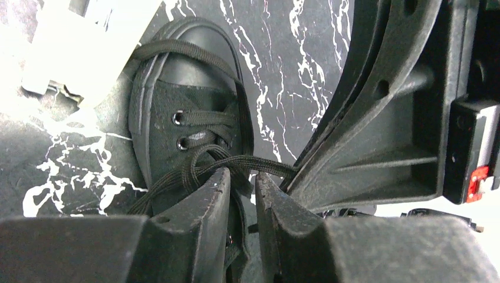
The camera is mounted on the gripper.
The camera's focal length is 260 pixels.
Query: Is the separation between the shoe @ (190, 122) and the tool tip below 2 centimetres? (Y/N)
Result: N
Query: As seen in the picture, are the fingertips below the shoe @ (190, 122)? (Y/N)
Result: Y
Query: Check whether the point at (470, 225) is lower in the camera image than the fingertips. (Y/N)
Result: Y
